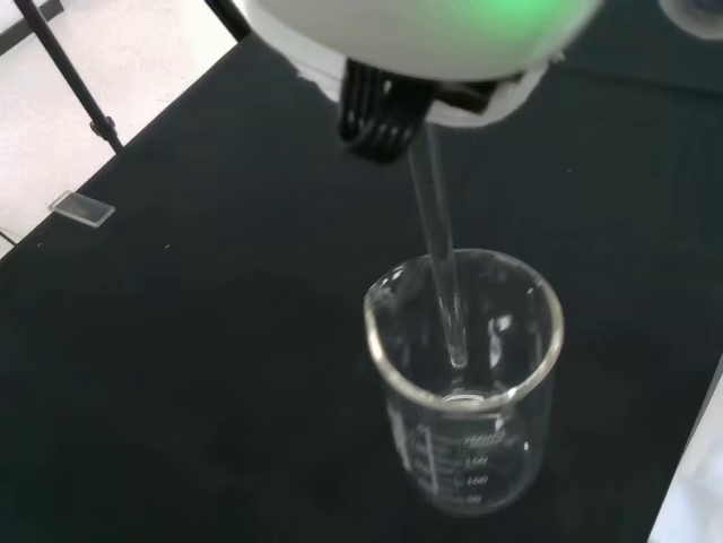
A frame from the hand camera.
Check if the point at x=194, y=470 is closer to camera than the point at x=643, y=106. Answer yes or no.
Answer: yes
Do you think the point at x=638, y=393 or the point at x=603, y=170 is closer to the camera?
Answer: point at x=638, y=393
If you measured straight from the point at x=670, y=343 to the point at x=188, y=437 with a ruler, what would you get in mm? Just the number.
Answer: 241
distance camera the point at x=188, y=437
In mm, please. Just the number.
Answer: 344
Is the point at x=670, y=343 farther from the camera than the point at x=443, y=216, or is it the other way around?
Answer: point at x=443, y=216
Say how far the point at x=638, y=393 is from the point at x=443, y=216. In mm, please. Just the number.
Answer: 147
